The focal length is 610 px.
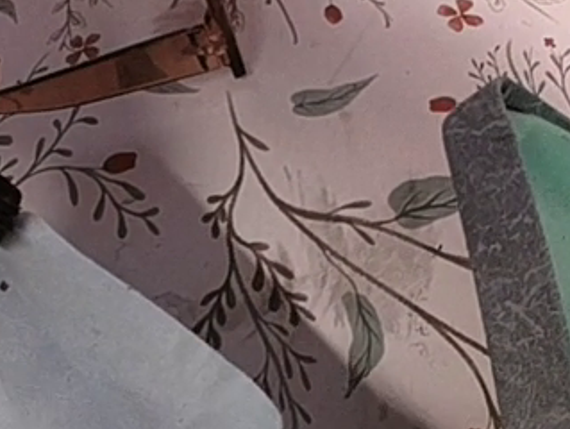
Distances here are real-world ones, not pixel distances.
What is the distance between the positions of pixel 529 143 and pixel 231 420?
0.257 feet

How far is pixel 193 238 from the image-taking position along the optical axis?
172 millimetres

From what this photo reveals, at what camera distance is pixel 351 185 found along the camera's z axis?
6.68 inches

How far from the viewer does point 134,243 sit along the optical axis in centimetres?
17.4

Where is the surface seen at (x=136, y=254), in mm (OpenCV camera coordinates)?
(-43, 12, 173)

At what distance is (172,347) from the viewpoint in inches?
4.80

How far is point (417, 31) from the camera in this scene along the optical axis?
18.7 cm

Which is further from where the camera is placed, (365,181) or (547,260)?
(365,181)

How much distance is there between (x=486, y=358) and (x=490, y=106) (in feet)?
0.22

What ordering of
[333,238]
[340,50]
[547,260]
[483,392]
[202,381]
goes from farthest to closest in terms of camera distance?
[340,50] → [333,238] → [483,392] → [202,381] → [547,260]

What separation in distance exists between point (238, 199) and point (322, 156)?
2.7 cm

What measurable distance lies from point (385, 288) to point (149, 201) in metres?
0.07

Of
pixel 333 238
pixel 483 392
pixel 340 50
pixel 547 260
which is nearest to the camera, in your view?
pixel 547 260

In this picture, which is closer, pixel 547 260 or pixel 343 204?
pixel 547 260

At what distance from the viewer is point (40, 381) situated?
5.74 inches

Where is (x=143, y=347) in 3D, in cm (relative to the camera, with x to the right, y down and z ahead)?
(-3.0, 2.8, 12.4)

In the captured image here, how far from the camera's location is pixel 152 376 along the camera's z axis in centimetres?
12.4

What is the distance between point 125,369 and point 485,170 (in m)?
0.09

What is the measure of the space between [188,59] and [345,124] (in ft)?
0.16

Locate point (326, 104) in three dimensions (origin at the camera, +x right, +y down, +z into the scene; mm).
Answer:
(12, -33, 181)

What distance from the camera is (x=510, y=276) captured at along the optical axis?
0.326 ft

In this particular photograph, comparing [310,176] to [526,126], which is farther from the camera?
[310,176]

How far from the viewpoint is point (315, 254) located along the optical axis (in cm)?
16.4
